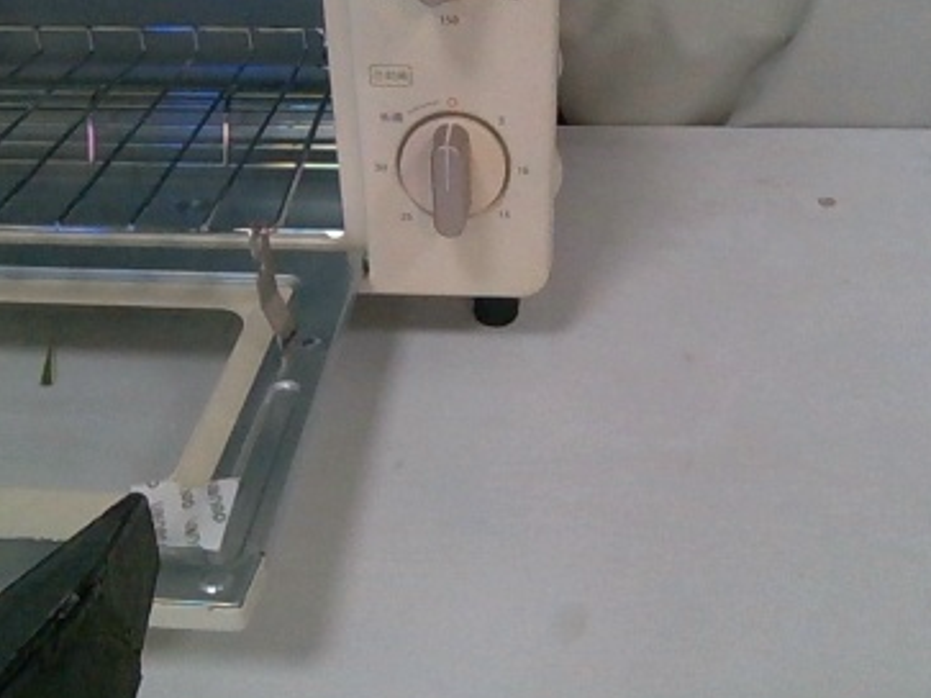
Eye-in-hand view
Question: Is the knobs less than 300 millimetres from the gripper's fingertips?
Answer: yes

